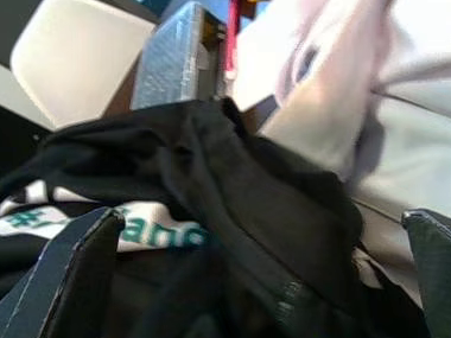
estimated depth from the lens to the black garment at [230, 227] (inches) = 6.6
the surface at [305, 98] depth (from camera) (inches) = 8.8
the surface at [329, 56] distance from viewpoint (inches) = 8.8
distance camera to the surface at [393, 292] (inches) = 6.5
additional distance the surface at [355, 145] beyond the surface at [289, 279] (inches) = 3.3
